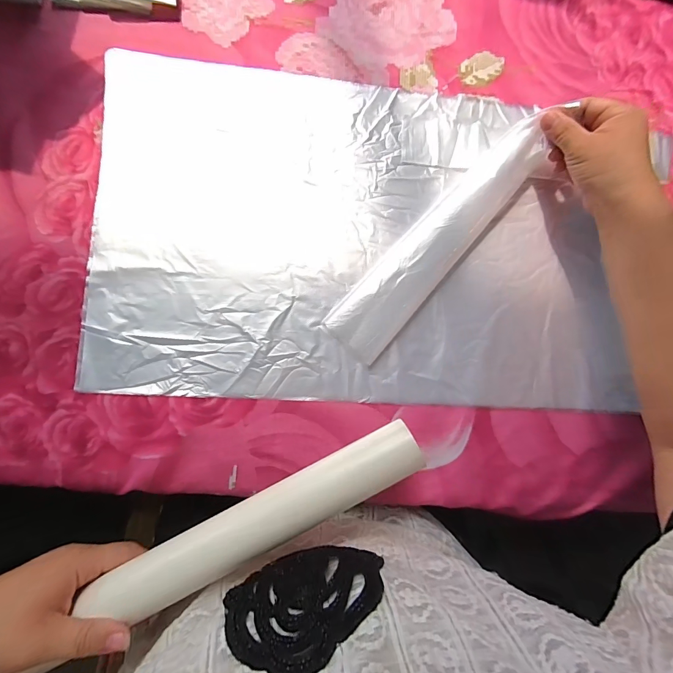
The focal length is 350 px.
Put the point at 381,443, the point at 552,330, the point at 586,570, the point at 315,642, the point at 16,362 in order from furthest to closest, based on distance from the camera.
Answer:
the point at 586,570
the point at 552,330
the point at 16,362
the point at 381,443
the point at 315,642

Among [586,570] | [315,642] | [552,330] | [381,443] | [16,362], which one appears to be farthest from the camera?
[586,570]

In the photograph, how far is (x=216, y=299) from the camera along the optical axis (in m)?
0.312

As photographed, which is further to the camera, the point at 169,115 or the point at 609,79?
the point at 609,79

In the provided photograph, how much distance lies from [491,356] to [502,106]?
0.828 ft

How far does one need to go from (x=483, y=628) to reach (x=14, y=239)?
448 millimetres

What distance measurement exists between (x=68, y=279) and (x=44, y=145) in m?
0.118

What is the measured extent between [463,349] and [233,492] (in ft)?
0.808

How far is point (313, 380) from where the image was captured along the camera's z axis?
0.315 meters

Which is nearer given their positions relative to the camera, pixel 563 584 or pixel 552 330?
pixel 552 330

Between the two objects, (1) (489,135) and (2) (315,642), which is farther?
(1) (489,135)

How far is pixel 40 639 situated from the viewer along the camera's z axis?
21.0cm

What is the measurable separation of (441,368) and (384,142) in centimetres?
22.5

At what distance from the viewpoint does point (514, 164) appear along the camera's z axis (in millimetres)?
319

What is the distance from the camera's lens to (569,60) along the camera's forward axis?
364 mm

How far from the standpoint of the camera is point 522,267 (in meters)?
0.342

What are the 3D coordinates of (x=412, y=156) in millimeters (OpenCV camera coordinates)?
(74, -176, 338)

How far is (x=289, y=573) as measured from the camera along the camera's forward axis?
0.779 feet

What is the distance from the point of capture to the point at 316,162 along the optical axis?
1.075ft

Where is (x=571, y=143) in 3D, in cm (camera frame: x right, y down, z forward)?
(20.1, -16.4, 29.7)

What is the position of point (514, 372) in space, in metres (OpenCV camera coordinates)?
(0.170, 0.034, 0.332)

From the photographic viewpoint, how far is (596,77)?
36.4 centimetres

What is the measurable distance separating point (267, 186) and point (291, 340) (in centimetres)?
14.4
